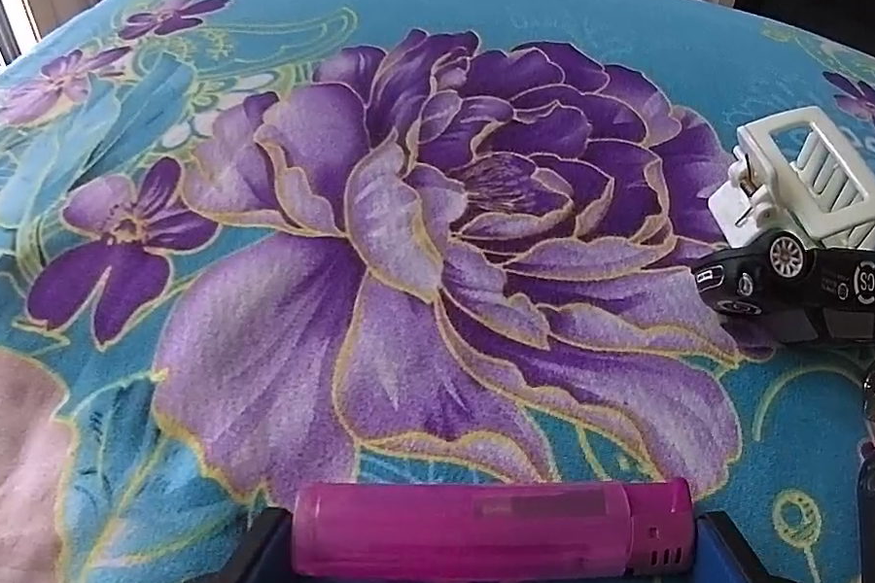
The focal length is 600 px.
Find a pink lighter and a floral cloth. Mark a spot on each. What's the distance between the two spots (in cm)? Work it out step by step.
Pink lighter: pixel (593, 527), depth: about 11.0 cm
Floral cloth: pixel (285, 220), depth: about 17.1 cm
Gap across the image: about 11.0 cm
Depth gap = 17.1 - 11.0 = 6.1 cm
Straight-line distance = sqrt(gap across the image^2 + depth gap^2) = sqrt(11.0^2 + 6.1^2) = 12.6 cm
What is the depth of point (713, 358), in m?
0.149
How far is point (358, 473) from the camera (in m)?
0.127
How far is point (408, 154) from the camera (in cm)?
19.3
